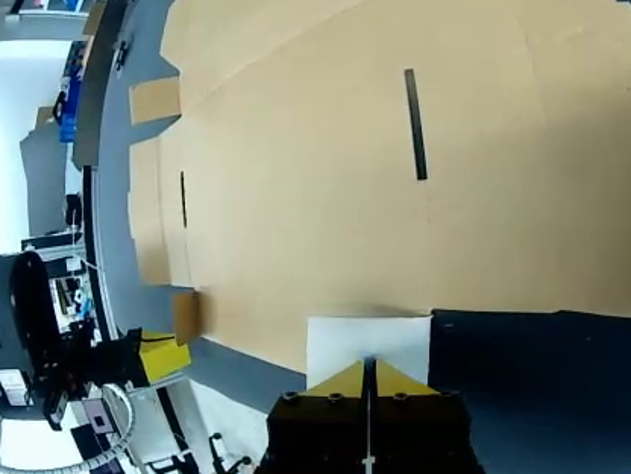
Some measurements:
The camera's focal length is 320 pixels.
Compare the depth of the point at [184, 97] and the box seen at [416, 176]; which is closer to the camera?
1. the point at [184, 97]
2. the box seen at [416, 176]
2

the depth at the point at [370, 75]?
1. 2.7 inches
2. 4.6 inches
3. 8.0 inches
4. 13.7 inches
2

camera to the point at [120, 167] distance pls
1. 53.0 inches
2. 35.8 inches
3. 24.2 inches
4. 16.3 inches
4

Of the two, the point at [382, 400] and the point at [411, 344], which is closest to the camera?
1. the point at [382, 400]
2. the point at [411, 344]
1

